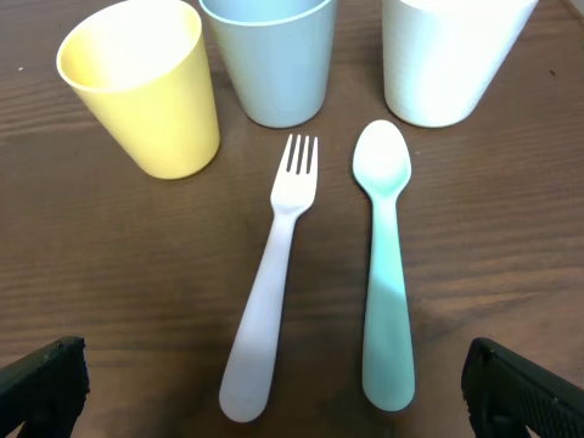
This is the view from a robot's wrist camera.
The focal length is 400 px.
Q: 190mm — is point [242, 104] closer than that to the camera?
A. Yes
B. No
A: B. No
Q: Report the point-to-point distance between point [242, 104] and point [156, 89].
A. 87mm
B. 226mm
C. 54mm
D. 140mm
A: A. 87mm
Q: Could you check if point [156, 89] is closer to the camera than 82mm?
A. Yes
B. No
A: B. No
